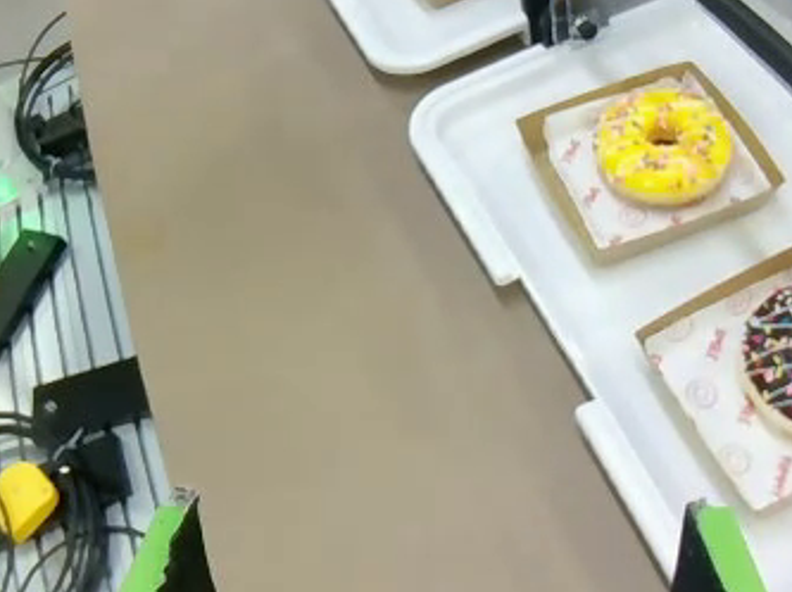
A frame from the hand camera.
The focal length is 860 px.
the yellow donut est. width: 9.2 cm
